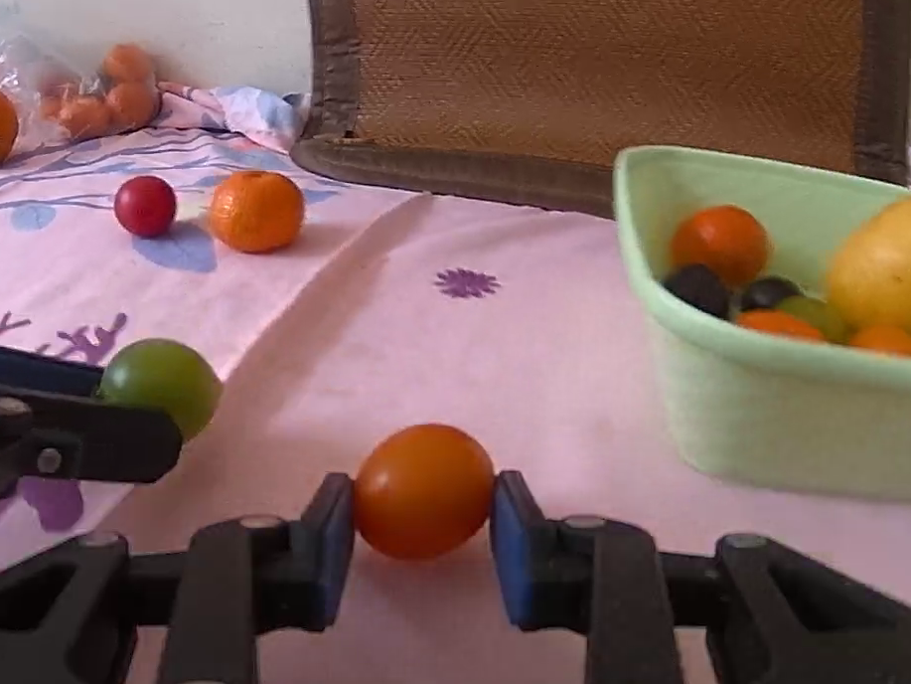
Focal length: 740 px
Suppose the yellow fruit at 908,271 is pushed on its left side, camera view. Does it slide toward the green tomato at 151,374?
no
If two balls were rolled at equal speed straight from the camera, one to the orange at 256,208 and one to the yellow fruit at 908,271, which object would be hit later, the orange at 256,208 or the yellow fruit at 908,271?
the orange
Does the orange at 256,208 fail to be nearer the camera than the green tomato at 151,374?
yes
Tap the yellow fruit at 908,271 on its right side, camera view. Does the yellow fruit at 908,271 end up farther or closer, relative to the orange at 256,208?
closer
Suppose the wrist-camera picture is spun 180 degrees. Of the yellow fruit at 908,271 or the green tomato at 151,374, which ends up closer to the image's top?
the green tomato
